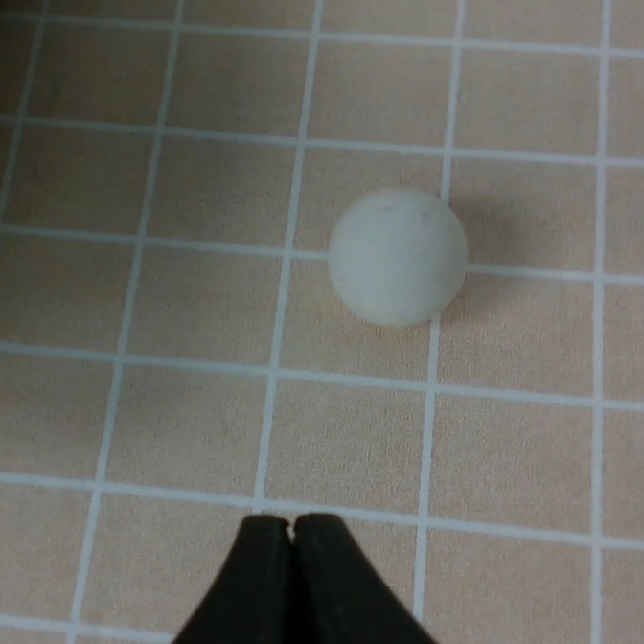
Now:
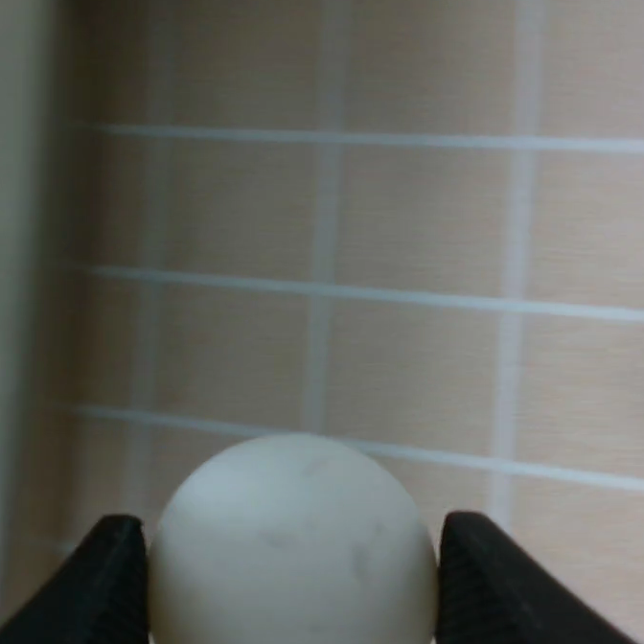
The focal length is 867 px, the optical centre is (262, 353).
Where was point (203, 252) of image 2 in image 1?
[66, 104]
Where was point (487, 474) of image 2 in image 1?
[280, 259]
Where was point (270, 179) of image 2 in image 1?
[124, 55]
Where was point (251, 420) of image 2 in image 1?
[96, 227]
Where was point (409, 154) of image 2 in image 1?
[229, 43]
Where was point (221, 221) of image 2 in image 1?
[83, 83]
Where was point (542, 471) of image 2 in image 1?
[321, 256]
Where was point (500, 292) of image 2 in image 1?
[292, 134]
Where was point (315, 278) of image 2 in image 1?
[155, 124]
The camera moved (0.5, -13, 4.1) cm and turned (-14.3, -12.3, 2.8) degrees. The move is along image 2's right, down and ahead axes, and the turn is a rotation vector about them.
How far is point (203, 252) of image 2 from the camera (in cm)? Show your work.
Match in image 1: (66, 104)
Lens distortion: small
Corrected for the turn = (66, 104) rotated by (14.3, 12.3, -2.8) degrees = (227, -137)
Parallax in y = -137 - 252 = -389 px
Pixels from centre = -137 - 353 = -490 px
Depth = (focal length * move down - pixels from centre * move ahead) / parallax = (867 * (-13) - (-490) * 4.1) / (-389) = (-11271 - (-2009)) / (-389) = -9262 / (-389) = 23.8 cm
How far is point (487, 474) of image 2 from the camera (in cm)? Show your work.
Match in image 1: (280, 259)
Lens distortion: small
Corrected for the turn = (280, 259) rotated by (14.3, 12.3, -2.8) degrees = (467, 16)
Parallax in y = 16 - 474 = -458 px
Pixels from centre = 16 - 353 = -337 px
Depth = (focal length * move down - pixels from centre * move ahead) / parallax = (867 * (-13) - (-337) * 4.1) / (-458) = (-11271 - (-1381.7)) / (-458) = -9889.3 / (-458) = 21.6 cm
